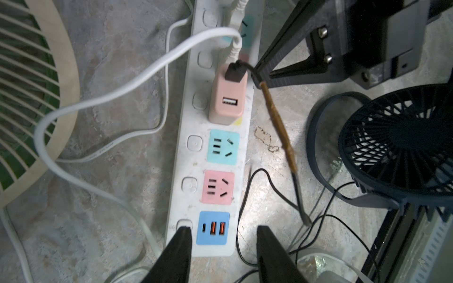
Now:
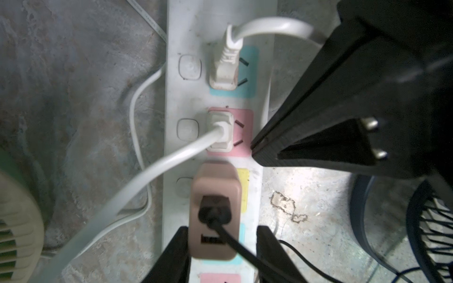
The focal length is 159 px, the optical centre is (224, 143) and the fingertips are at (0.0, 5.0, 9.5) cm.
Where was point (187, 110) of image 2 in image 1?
[206, 46]
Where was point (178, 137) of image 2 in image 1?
[198, 64]
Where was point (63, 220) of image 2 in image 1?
[80, 131]
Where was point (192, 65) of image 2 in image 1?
[212, 17]
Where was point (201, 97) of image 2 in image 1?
[216, 39]
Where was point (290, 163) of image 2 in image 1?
[277, 82]
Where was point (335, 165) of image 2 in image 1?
[305, 78]
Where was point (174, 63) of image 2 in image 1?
[200, 13]
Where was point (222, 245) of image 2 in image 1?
[236, 106]
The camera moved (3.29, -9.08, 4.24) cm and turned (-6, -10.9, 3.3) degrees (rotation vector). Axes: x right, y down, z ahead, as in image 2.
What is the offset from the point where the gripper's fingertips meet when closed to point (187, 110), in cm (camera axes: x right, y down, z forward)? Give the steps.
Match in image 1: (206, 46)
Lens distortion: small, but non-square pixels can throw off triangulation
Depth ≈ 11.7 cm
Right of the camera = (x − centre x) × depth ÷ focal length = (187 − 224) × 11.7 ÷ 159 = -2.7 cm
Down from the camera = (y − centre y) × depth ÷ focal length = (110 − 143) × 11.7 ÷ 159 = -2.4 cm
Offset = (right, down, depth) − fingertips = (-2.7, -2.4, 11.7) − (0.0, 5.0, 9.5) = (-2.7, -7.4, 2.2) cm
If I closed now, would that point be between the fingertips? no
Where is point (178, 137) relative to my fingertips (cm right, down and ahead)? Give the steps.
Match in image 1: (198, 64)
Lens distortion: small
Corrected for the turn = (198, 64) rotated by (6, 10.9, -3.3) degrees = (223, 44)
Disparity in y = 44 − 137 = -93 px
Pixels from centre = 44 − 143 = -99 px
Depth = (focal length × move down − pixels from centre × move ahead) ÷ disparity = (159 × (-9.08) − (-99) × 4.24) ÷ (-93) = (-1443.72 − (-419.76)) ÷ (-93) = -1023.96 ÷ (-93) = 11.0 cm
Right of the camera = (x − centre x) × depth ÷ focal length = (178 − 224) × 11.0 ÷ 159 = -3.2 cm
Down from the camera = (y − centre y) × depth ÷ focal length = (137 − 143) × 11.0 ÷ 159 = -0.4 cm
Offset = (right, down, depth) − fingertips = (-3.2, -0.4, 11.0) − (0.0, 5.0, 9.5) = (-3.2, -5.4, 1.5) cm
If I closed now, would that point be between the fingertips? no
